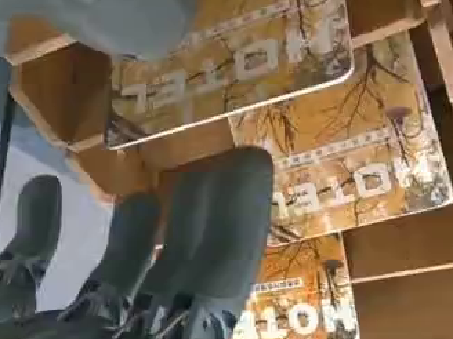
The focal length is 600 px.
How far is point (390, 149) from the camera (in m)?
0.154
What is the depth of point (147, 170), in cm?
19.7
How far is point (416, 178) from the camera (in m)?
0.152
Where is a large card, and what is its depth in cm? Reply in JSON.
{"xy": [265, 51], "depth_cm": 11.3}
